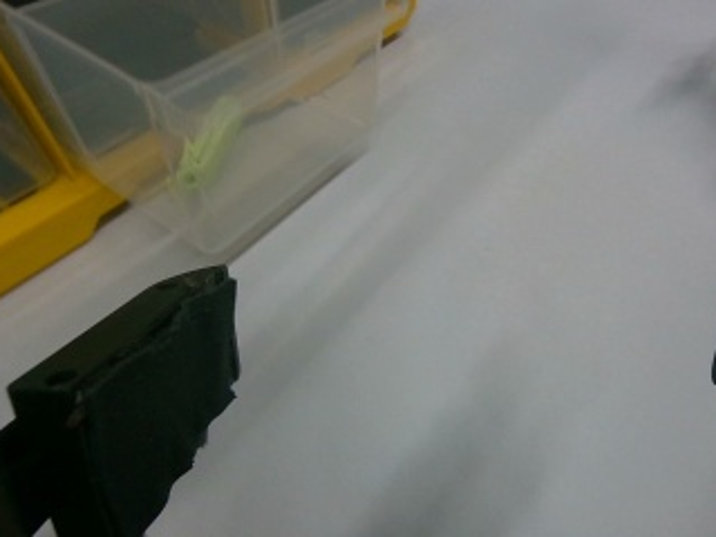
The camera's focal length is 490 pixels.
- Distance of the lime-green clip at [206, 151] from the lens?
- About 0.159 metres.
